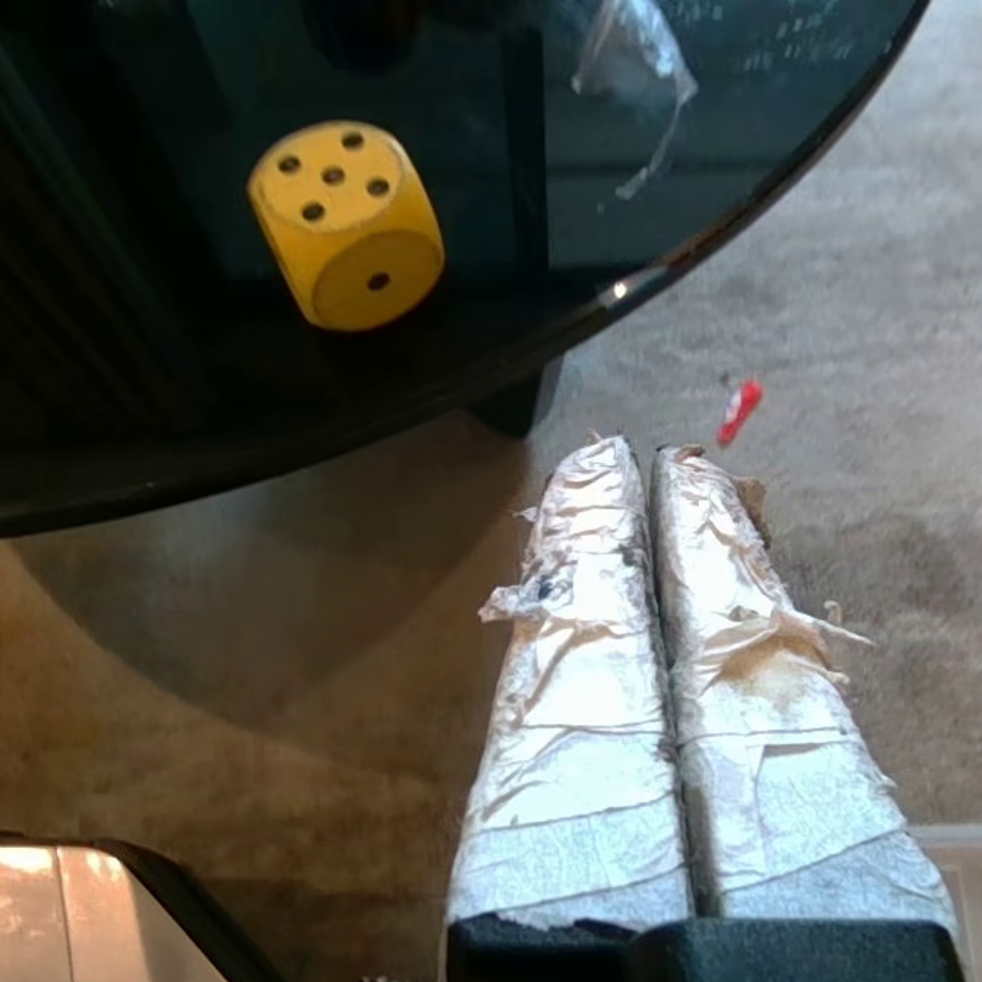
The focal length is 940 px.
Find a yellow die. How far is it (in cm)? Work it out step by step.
Location: (348, 225)
Opposite edges: (305, 128), (394, 318)
Size in the image = sqrt((394 - 305)^2 + (318 - 128)^2) = 210 px
Actual size: about 6.7 cm
Distance = focal length * actual size / size in the image = 940 * 6.7 / 210 = 30.0 cm
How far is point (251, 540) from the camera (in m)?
0.780
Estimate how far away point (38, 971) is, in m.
0.426
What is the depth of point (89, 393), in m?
0.325
